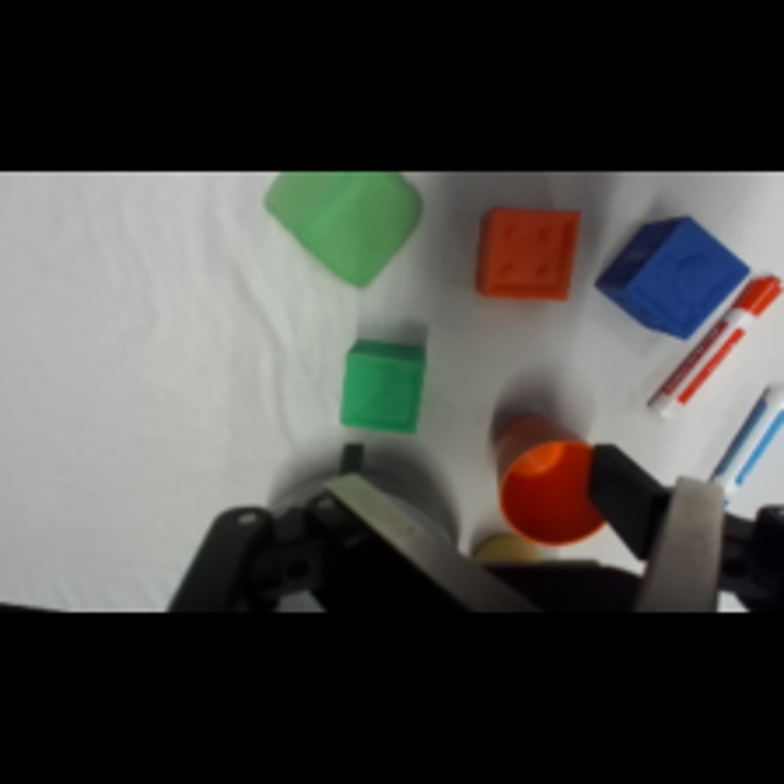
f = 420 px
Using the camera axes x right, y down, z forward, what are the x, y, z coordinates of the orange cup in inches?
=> 5.1, 3.0, 14.1
